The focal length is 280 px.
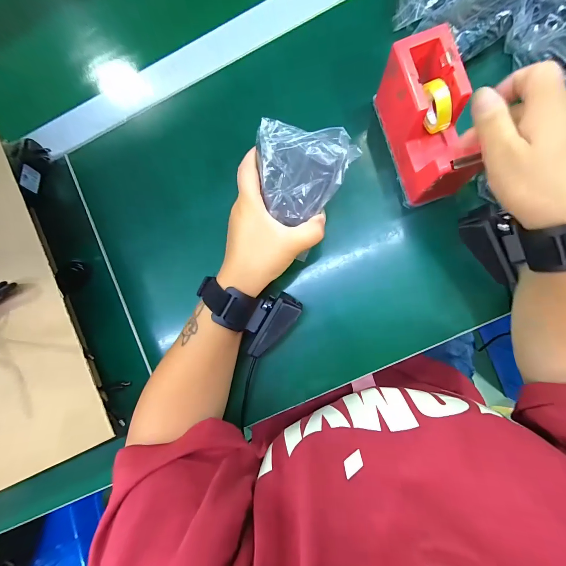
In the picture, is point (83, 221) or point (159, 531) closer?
point (159, 531)

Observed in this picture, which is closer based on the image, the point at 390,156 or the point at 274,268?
the point at 274,268

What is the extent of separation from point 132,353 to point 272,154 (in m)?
0.273

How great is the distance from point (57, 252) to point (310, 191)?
0.326m

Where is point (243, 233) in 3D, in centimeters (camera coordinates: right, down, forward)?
(-3.4, -4.3, 24.9)

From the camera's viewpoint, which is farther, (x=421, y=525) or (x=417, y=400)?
(x=417, y=400)

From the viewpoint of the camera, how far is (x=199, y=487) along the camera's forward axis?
215 mm

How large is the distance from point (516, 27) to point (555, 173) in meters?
0.228

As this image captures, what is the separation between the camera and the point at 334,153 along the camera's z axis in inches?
8.94

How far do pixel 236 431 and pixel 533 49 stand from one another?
18.41 inches

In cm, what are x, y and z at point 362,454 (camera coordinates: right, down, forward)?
(6.0, 13.0, 21.5)

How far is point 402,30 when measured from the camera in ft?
1.048

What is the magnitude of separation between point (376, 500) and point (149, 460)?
17.2 centimetres

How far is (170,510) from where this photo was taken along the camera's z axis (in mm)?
192

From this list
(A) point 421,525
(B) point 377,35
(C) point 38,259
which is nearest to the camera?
(A) point 421,525

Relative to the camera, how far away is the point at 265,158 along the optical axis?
23.6 cm

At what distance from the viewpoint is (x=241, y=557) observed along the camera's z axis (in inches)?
6.62

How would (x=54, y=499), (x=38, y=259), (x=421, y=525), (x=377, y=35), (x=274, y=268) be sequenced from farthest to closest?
(x=54, y=499)
(x=377, y=35)
(x=38, y=259)
(x=274, y=268)
(x=421, y=525)

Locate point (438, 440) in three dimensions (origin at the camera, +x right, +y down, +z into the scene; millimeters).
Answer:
(118, 120, 216)

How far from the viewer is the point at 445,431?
8.73 inches

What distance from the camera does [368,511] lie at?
6.89 inches

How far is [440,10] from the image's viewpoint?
0.292 meters

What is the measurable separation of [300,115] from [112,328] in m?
0.343
